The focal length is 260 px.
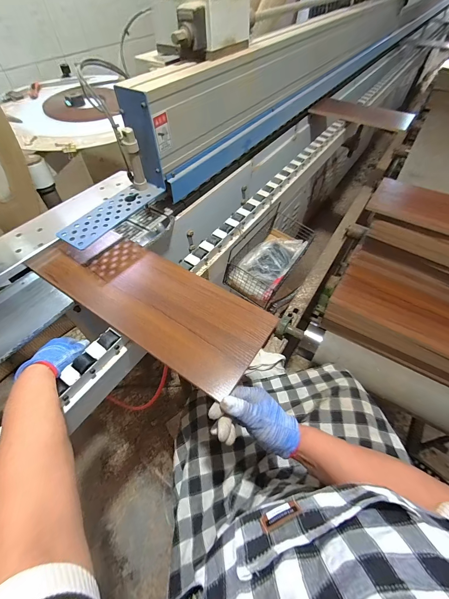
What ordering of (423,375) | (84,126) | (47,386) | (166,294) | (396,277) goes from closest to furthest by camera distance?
1. (47,386)
2. (166,294)
3. (423,375)
4. (396,277)
5. (84,126)

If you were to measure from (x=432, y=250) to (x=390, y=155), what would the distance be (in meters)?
1.271

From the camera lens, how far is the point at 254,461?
0.492 meters

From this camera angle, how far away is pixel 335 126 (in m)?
0.985

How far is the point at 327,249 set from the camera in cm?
107.7

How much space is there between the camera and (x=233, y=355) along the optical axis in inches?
15.70

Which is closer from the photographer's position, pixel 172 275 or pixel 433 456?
pixel 172 275

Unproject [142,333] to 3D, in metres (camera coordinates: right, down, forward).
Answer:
(-0.132, 0.055, 0.425)

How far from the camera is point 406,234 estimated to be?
2.176 feet

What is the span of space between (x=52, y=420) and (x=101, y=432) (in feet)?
3.363

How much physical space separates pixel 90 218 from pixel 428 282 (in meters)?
0.817

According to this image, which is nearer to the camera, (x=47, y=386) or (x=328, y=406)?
(x=47, y=386)

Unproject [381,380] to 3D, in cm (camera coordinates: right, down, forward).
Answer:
(38.4, 19.8, 64.6)

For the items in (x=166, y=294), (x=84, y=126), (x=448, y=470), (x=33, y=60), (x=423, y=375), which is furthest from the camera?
(x=33, y=60)

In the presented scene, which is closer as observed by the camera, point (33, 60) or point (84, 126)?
point (84, 126)

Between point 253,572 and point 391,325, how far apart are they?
0.556 meters

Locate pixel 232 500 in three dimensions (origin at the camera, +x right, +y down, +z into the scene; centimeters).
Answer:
(1.3, 34.9, 45.9)

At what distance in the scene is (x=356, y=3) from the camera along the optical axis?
3.927ft

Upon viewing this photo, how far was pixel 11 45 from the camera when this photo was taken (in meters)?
1.578

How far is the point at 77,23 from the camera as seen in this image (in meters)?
1.693

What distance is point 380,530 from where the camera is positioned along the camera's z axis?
0.762ft

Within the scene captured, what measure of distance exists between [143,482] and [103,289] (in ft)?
3.167

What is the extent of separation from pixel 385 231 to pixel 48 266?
795mm
